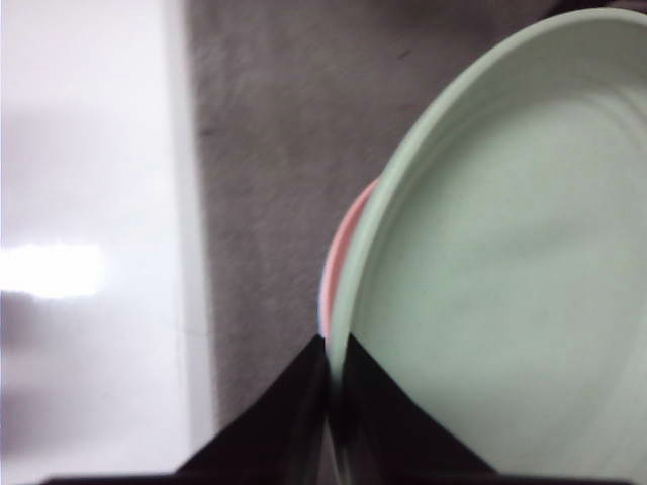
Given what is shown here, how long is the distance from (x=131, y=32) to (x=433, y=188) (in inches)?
10.36

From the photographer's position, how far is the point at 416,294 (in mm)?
129

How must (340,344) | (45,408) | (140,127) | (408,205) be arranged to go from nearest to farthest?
1. (340,344)
2. (408,205)
3. (45,408)
4. (140,127)

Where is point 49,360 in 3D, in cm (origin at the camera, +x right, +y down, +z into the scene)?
(-14.9, 6.3, 24.1)

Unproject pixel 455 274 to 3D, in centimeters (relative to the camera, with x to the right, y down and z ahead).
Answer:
(3.7, 1.0, 13.6)

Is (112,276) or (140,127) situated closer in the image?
(112,276)

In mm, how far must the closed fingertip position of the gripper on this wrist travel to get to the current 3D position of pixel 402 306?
22

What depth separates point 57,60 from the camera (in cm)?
28.1

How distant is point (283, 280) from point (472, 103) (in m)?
0.19

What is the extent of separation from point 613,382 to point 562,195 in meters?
0.09

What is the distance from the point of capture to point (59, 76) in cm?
27.9

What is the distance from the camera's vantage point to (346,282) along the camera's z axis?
9.8 cm

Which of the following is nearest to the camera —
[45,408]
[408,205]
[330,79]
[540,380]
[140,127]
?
[408,205]

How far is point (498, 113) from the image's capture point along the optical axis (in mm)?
124

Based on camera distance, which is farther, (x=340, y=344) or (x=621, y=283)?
(x=621, y=283)

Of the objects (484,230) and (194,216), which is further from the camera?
(194,216)

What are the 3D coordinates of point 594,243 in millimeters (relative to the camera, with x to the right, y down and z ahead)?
(92, 1, 161)

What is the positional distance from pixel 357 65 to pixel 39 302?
0.25m

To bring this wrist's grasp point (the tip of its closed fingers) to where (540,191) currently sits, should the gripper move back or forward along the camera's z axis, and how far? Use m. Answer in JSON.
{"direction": "forward", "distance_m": 0.019}

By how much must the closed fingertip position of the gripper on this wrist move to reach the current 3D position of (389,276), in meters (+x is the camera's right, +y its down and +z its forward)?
(0.015, -0.020, -0.001)

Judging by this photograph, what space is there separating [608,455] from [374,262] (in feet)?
0.45

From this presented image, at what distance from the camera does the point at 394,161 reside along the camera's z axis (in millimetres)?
100

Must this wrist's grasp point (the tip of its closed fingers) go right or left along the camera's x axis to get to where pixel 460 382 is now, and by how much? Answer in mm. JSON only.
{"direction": "right", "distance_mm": 40}

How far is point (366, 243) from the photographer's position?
98 mm

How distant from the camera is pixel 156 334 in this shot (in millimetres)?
254

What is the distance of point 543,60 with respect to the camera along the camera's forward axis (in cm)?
11.5

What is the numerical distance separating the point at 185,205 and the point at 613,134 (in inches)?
8.69
